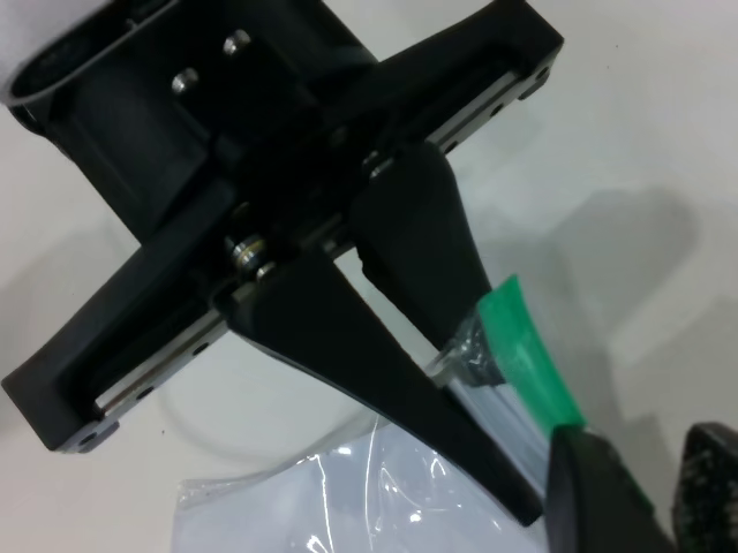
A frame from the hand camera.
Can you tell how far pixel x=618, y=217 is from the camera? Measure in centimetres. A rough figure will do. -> 25 cm
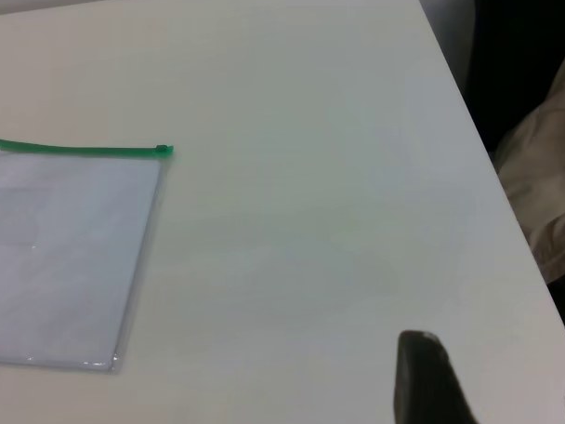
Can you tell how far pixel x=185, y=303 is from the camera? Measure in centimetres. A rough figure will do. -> 51 cm
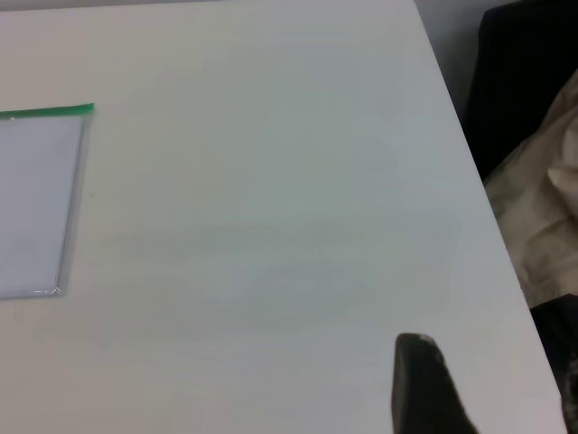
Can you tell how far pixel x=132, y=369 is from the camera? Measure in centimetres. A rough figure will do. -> 47 cm
